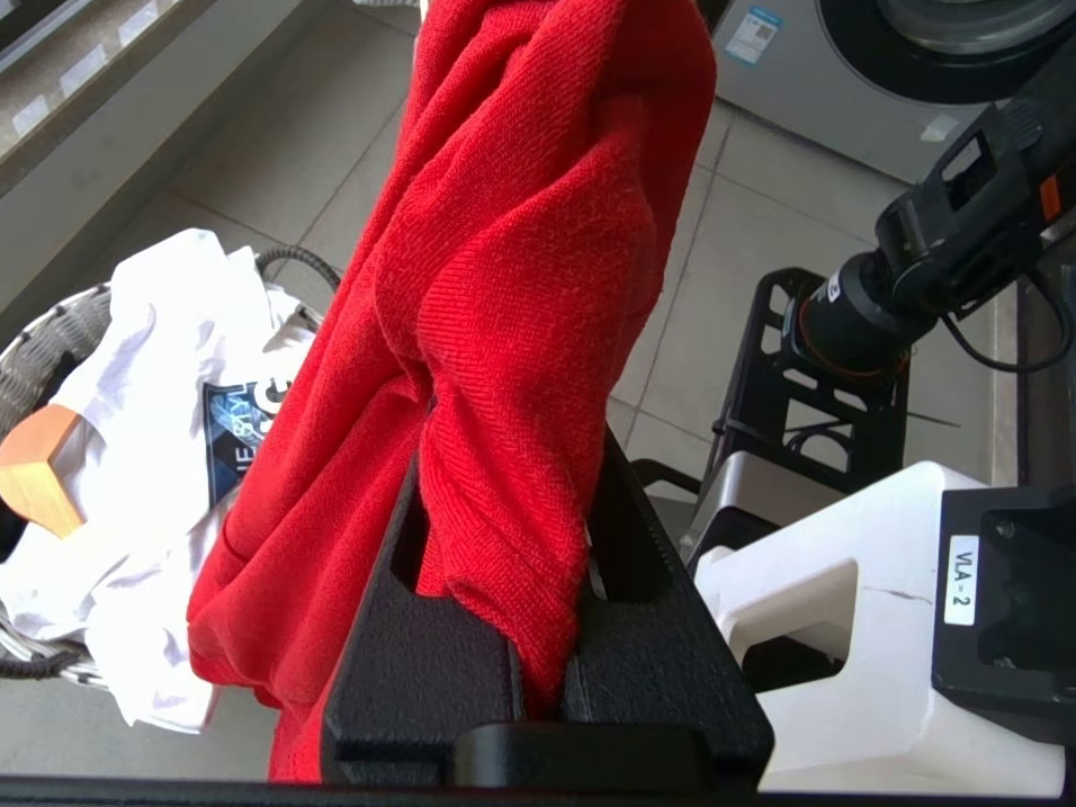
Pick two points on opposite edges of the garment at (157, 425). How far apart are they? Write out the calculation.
True size ≈ 38.9 cm
Edge pixels: (93, 655), (212, 234)
Size in pixels = √((212 - 93)² + (655 - 234)²) = 437 px
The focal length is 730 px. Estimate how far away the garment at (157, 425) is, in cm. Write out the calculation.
Distance from the camera = focal length × true size / size in pixels = 730 × 38.9 / 437 = 65.0 cm
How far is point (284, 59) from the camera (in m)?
1.351
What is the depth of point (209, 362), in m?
0.656
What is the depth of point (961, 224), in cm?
47.3
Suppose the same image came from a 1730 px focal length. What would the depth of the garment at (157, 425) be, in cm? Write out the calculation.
Distance from the camera = focal length × true size / size in pixels = 1730 × 38.9 / 437 = 154.0 cm
